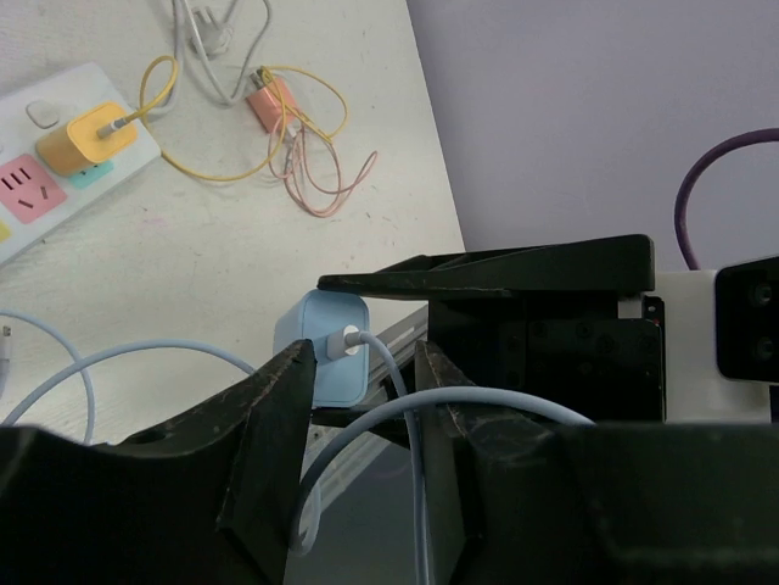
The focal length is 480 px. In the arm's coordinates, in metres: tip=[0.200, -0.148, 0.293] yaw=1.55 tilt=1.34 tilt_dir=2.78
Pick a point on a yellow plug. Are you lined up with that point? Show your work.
Yellow plug: at (74, 146)
Going straight down, the gripper lands at: (18, 390)
Offset right in the picture ≈ -0.024 m (measured in the arm's xy plane; from this camera angle, the point appears right of the landing spot)
Offset up in the picture ≈ 0.137 m
Picture right, in the arm's axes = (cos(yaw), sin(yaw)) = (cos(1.55), sin(1.55)) = (0.021, 1.000)
Picture up, in the arm's axes = (-sin(yaw), cos(yaw)) = (-1.000, 0.021)
Move = offset right × picture right + offset up × picture up = -0.024 × (0.021, 1.000) + 0.137 × (-1.000, 0.021) = (-0.138, -0.021) m
Target = tip + move = (0.200, -0.148) + (-0.138, -0.021) = (0.062, -0.169) m
Length of the move = √((-0.138)² + (-0.021)²) = 0.140 m
Lined up (within 0.02 m)? 0.140 ≥ 0.02, so no
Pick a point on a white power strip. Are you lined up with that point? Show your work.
White power strip: at (39, 198)
Going straight down, the gripper lands at: (18, 390)
Offset right in the picture ≈ -0.022 m (measured in the arm's xy plane; from this camera angle, the point appears right of the landing spot)
Offset up in the picture ≈ 0.117 m
Picture right, in the arm's axes = (cos(yaw), sin(yaw)) = (cos(1.55), sin(1.55)) = (0.021, 1.000)
Picture up, in the arm's axes = (-sin(yaw), cos(yaw)) = (-1.000, 0.021)
Move = offset right × picture right + offset up × picture up = -0.022 × (0.021, 1.000) + 0.117 × (-1.000, 0.021) = (-0.117, -0.020) m
Target = tip + move = (0.200, -0.148) + (-0.117, -0.020) = (0.083, -0.168) m
Length of the move = √((-0.117)² + (-0.020)²) = 0.119 m
Lined up (within 0.02 m)? 0.119 ≥ 0.02, so no
